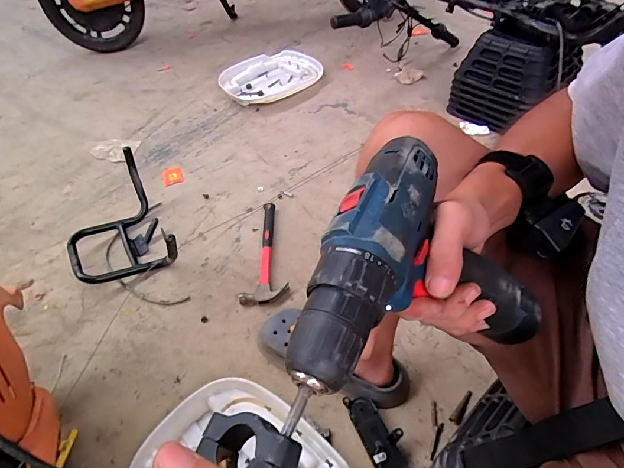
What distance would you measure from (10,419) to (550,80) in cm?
124.8

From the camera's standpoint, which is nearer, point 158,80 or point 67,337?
point 67,337

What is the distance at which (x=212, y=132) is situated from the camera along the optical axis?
116.0 cm

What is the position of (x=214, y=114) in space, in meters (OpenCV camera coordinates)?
(-0.314, -0.382, 1.207)

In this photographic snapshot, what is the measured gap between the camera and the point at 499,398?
1.646ft

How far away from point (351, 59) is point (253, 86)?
0.397 meters

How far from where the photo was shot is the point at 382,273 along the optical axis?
203 millimetres

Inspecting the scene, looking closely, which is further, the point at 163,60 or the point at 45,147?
the point at 163,60

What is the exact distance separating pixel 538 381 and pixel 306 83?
1174 millimetres

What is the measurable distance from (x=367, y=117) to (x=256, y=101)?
0.364 m

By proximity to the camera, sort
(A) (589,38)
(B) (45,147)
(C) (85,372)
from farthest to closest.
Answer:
(B) (45,147)
(A) (589,38)
(C) (85,372)

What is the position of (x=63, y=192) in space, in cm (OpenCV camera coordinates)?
(-66.6, -11.0, 100.7)

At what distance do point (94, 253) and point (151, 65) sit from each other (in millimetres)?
893

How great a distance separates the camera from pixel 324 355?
0.589ft

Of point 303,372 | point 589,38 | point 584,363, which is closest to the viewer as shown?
point 303,372

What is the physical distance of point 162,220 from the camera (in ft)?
3.005

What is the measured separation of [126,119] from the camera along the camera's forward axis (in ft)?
3.951

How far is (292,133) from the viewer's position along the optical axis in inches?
45.20

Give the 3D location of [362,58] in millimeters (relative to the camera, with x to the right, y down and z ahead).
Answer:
(189, -658, 1407)

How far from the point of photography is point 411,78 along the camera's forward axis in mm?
1303

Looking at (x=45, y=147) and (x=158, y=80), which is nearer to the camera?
(x=45, y=147)

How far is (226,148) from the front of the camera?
1096 millimetres

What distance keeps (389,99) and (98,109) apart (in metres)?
0.969
